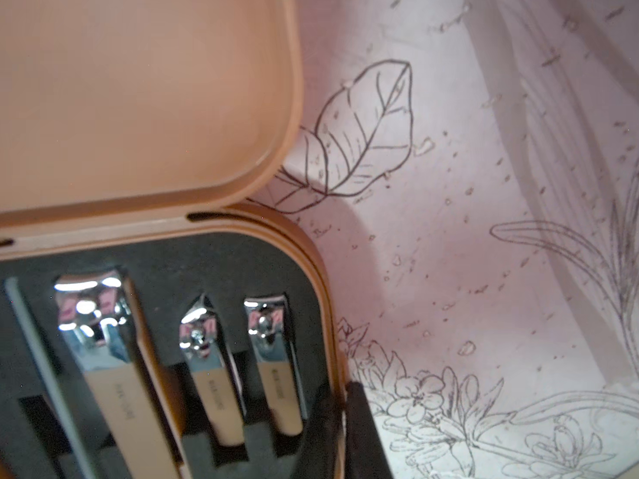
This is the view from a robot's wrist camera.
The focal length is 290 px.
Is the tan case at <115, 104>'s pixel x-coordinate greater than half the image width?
No.
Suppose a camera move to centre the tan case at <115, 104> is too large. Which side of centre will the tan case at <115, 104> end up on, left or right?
Right.
